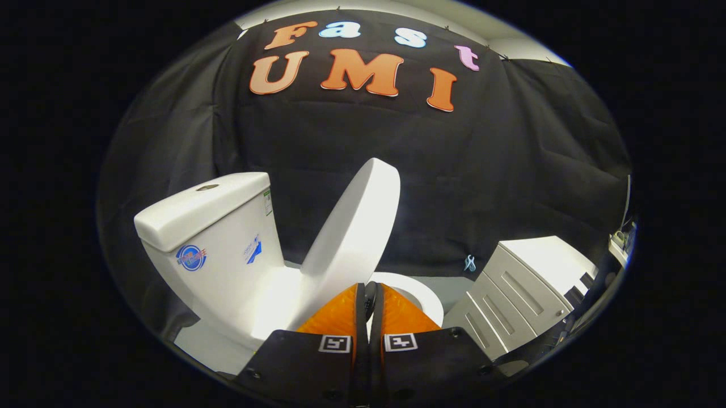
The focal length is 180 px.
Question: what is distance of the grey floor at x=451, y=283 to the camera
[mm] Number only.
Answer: 1242

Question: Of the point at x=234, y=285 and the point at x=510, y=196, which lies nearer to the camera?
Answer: point at x=234, y=285

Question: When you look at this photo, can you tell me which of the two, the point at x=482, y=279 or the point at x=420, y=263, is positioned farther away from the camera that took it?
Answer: point at x=420, y=263

